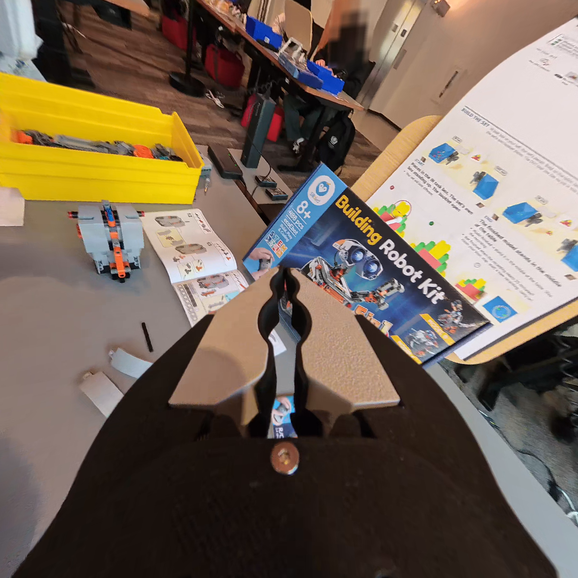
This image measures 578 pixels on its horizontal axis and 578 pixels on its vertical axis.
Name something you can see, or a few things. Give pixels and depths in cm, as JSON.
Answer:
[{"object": "white instruction board", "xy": [500, 203], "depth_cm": 32.1}, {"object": "open instruction booklet", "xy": [194, 250], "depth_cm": 45.1}, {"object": "kit box", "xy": [359, 265], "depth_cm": 35.1}, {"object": "grey table", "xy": [47, 312], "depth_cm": 31.2}, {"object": "black pin", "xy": [147, 336], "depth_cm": 33.9}]

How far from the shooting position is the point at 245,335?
0.09 meters

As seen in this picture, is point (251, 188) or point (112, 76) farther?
point (112, 76)

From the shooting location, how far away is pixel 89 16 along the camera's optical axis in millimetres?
2876

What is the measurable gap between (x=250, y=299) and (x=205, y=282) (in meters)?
0.35

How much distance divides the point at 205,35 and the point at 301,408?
4472mm

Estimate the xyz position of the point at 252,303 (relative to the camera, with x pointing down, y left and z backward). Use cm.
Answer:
(0.6, 1.5, -10.2)

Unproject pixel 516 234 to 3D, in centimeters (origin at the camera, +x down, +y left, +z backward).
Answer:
(-7.1, -29.5, -31.4)

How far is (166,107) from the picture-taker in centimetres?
224.0

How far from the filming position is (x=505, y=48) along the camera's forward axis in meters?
4.75

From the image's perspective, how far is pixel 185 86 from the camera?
252.4 cm

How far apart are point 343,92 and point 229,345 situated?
9.809 feet

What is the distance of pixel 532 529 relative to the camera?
39.1 centimetres

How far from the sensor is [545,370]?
1.43 meters

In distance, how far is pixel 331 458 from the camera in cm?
5.0

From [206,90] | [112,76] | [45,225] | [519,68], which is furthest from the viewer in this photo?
[206,90]

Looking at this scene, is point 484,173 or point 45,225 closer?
point 484,173

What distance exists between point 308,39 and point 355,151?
6.856 ft
